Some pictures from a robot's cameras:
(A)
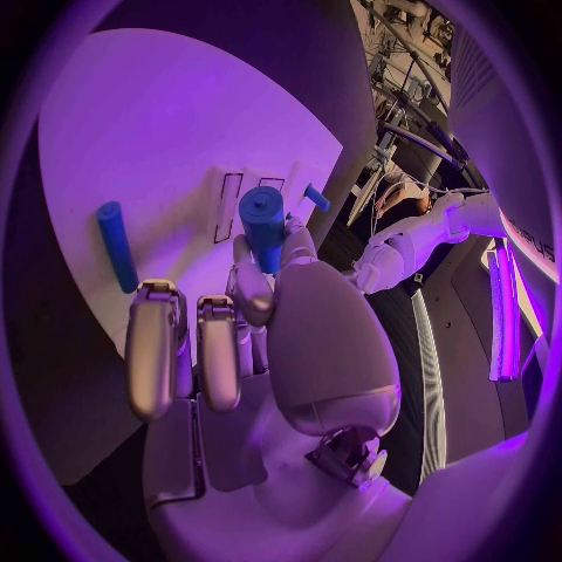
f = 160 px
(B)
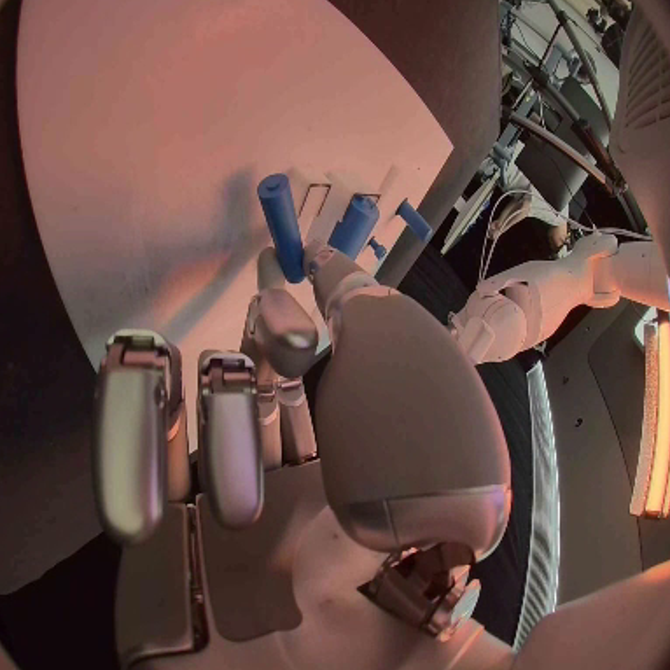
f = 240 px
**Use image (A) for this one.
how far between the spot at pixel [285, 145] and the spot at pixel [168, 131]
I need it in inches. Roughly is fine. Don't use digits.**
Five inches

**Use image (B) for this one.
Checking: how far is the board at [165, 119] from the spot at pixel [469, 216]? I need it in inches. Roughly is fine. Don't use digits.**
Sixty-seven inches

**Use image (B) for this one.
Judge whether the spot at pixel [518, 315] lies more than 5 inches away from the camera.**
Yes

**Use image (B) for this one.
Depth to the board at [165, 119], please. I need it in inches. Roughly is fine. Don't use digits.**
Two inches

